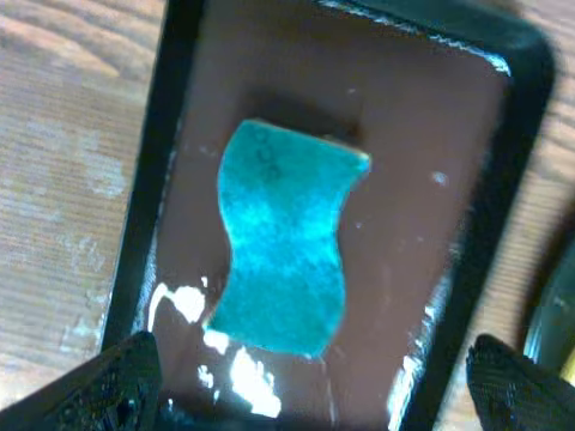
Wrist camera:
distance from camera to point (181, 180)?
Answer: 221 mm
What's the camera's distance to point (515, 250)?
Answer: 240 mm
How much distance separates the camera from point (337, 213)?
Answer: 205 mm
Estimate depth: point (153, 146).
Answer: 196 mm
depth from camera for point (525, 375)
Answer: 70 mm
